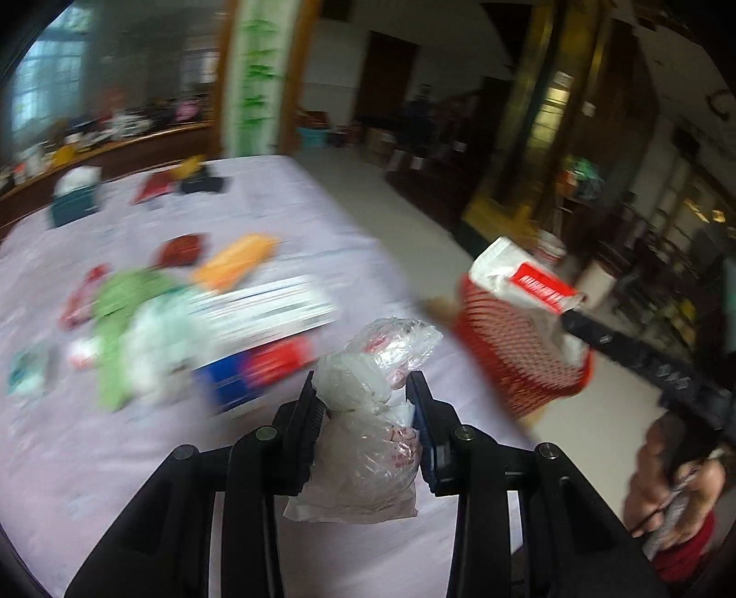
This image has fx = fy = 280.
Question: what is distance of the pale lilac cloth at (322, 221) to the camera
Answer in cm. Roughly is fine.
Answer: 42 cm

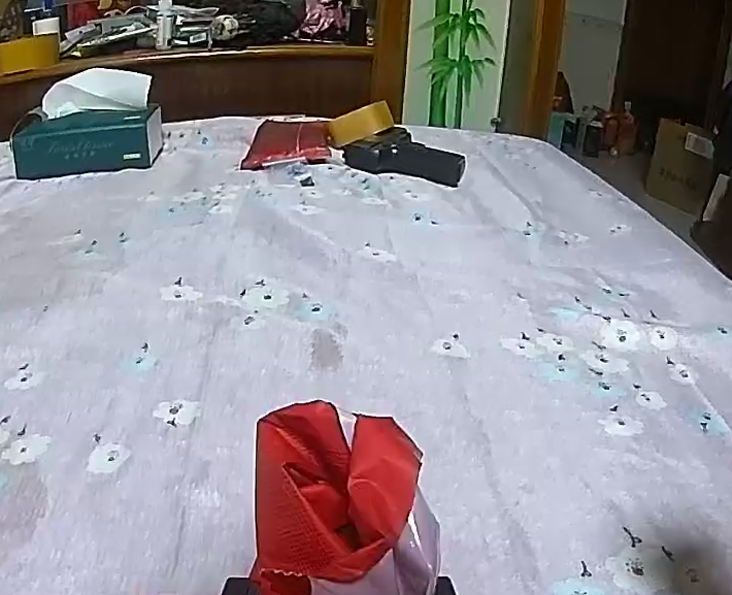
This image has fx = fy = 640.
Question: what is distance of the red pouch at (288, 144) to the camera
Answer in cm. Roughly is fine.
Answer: 63 cm

